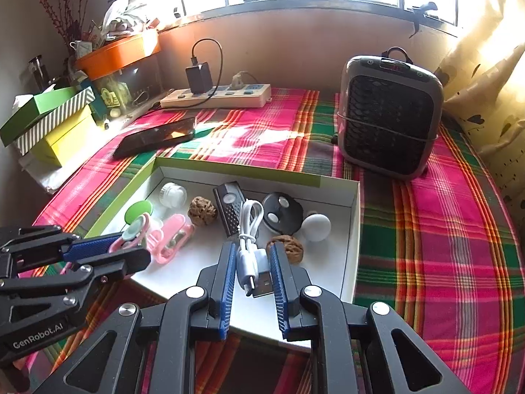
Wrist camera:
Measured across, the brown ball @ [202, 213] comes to 27 millimetres.
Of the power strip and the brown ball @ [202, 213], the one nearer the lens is the brown ball.
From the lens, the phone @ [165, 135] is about 360 millimetres away.
